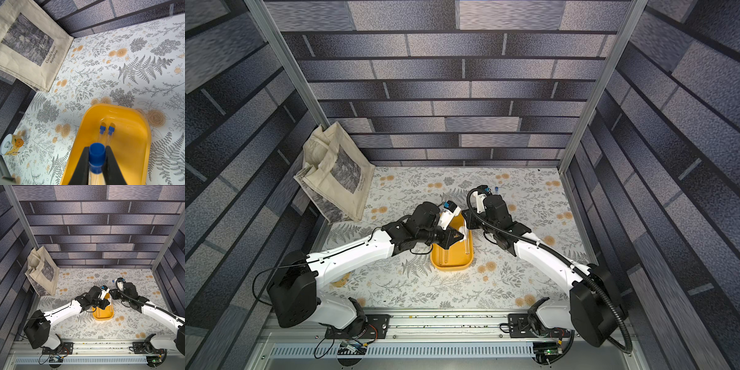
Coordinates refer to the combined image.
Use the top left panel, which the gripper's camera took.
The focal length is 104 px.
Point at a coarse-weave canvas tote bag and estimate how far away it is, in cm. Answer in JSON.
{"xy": [18, 48], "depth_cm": 46.2}
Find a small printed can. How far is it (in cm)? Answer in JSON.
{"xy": [13, 144], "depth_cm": 40.9}
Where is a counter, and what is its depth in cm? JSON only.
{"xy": [122, 72], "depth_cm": 35.3}
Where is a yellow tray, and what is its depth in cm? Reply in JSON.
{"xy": [130, 152], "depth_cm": 24.3}
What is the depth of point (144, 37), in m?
0.367
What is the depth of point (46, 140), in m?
0.399
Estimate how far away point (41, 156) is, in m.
0.380
